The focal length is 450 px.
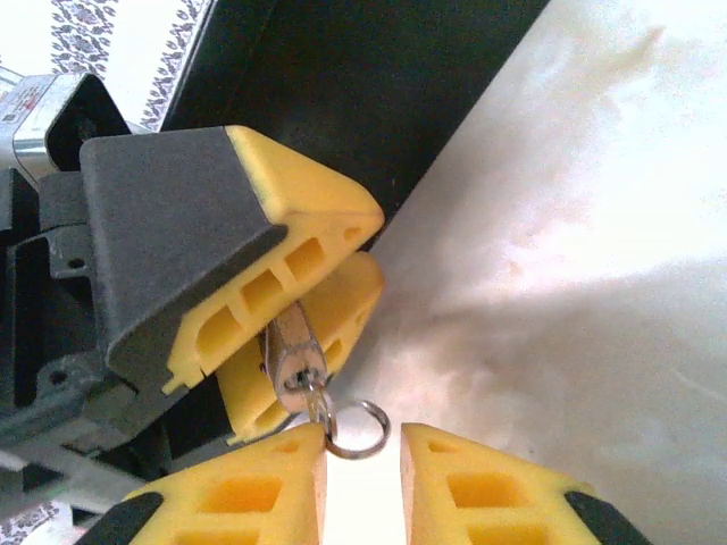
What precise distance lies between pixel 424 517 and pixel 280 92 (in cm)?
12.6

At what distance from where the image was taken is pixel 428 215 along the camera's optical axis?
155 mm

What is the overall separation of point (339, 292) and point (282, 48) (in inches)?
2.94

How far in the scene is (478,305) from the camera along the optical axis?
0.402ft

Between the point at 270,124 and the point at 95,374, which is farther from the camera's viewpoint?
the point at 270,124

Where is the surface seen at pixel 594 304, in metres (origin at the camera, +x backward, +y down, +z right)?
(-0.094, 0.006, 0.049)

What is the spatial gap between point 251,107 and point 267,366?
84 millimetres

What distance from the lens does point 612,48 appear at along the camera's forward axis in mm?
111

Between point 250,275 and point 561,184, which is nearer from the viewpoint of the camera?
point 250,275

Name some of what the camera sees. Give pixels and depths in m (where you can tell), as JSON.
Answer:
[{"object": "thin wire ring", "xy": [361, 429]}, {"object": "padlock", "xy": [284, 335], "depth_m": 0.099}, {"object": "key", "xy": [302, 384], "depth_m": 0.107}]

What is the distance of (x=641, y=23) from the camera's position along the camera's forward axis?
106mm

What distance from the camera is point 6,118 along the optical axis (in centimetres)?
13.0

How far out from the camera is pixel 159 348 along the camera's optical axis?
8.0 cm

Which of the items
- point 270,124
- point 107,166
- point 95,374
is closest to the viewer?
point 95,374

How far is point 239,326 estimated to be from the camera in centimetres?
9.3

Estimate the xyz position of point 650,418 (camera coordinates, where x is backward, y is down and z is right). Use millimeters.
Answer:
(-79, 25, 51)

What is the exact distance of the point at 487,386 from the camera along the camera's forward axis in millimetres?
112

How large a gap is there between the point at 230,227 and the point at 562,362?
0.247 ft
